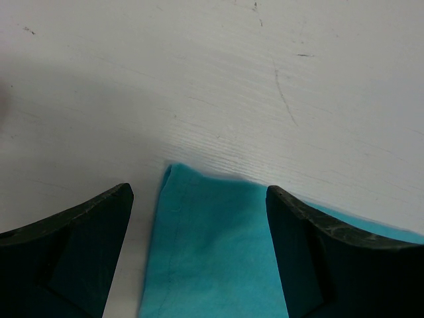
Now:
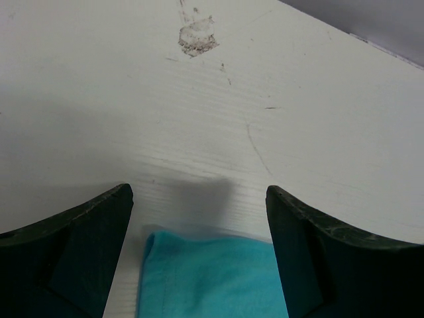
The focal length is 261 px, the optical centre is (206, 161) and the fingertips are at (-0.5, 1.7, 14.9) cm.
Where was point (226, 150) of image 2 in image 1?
[252, 95]
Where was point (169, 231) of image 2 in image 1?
[186, 165]
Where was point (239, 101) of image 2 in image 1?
[269, 44]
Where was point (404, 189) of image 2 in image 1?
out of view
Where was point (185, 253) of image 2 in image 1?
[201, 190]
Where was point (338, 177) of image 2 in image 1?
[369, 138]
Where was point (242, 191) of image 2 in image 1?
[266, 140]
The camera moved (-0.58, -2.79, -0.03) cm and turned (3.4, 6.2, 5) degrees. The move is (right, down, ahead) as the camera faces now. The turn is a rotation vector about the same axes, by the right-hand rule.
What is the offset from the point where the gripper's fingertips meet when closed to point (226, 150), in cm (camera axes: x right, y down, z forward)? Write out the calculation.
Match in image 1: (252, 95)
Lens distortion: small
Without the rotation = (252, 95) rotated by (-3.4, -6.2, -5) degrees = (218, 109)
Parallax in y = 109 - 150 = -41 px
Pixels from centre = 109 - 161 = -52 px
Depth = (focal length · move down - pixels from centre · move ahead) / parallax = (261 · (-2.79) - (-52) · (-0.03)) / (-41) = (-728.19 - 1.56) / (-41) = -729.75 / (-41) = 17.8 cm
Right of the camera = (x - centre x) · depth / focal length = (226 - 206) · 17.8 / 261 = 1.4 cm
Down from the camera = (y - centre y) · depth / focal length = (150 - 161) · 17.8 / 261 = -0.8 cm
Offset = (right, down, depth) - fingertips = (1.4, -0.8, 17.8) - (-0.5, 1.7, 14.9) = (1.9, -2.5, 2.9) cm
Between the fingers? no
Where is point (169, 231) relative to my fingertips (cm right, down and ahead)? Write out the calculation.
Match in image 1: (186, 165)
Lens distortion: small
Without the rotation = (186, 165) rotated by (-3.4, -6.2, -5) degrees = (158, 184)
Parallax in y = 184 - 231 = -47 px
Pixels from centre = 184 - 161 = 23 px
Depth = (focal length · move down - pixels from centre · move ahead) / parallax = (261 · (-2.79) - 23 · (-0.03)) / (-47) = (-728.19 - (-0.69)) / (-47) = -727.5 / (-47) = 15.5 cm
Right of the camera = (x - centre x) · depth / focal length = (169 - 206) · 15.5 / 261 = -2.2 cm
Down from the camera = (y - centre y) · depth / focal length = (231 - 161) · 15.5 / 261 = 4.2 cm
Offset = (right, down, depth) - fingertips = (-2.2, 4.2, 15.5) - (-0.5, 1.7, 14.9) = (-1.7, 2.5, 0.6) cm
Between the fingers? no
